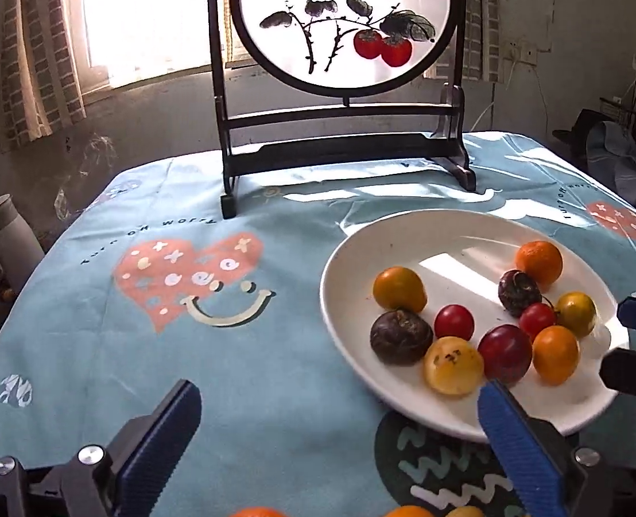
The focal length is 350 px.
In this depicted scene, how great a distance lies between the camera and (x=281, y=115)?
17.67 inches

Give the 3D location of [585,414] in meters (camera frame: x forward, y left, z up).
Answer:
(0.152, -0.162, -0.092)

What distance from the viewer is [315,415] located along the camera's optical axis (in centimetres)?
20.7

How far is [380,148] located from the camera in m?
0.503

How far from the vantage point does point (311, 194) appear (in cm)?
45.0

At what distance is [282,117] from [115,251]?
10.74 inches

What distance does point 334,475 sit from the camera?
6.85 inches

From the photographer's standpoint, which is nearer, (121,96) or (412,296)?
(412,296)

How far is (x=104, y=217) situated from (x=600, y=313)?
600 mm

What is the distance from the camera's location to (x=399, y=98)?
3.474 ft

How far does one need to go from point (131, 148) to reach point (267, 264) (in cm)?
93.5

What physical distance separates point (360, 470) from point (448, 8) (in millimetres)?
522

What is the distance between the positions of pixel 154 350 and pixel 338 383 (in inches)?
5.67

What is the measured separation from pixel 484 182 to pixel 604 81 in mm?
1265

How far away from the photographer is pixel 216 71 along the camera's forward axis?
39.7 centimetres

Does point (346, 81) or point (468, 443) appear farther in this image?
point (346, 81)

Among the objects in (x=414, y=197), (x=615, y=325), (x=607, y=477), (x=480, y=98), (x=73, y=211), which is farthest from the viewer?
(x=480, y=98)

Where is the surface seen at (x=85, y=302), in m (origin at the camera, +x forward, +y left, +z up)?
(0.285, 0.225, -0.038)

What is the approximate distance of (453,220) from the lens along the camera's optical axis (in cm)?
34.8

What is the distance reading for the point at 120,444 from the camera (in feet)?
0.233

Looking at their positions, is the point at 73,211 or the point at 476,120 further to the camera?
the point at 476,120

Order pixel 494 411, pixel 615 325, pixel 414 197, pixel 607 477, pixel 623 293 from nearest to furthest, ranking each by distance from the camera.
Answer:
1. pixel 607 477
2. pixel 494 411
3. pixel 615 325
4. pixel 623 293
5. pixel 414 197

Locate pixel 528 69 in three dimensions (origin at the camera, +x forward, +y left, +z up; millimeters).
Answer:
(1015, -771, 730)
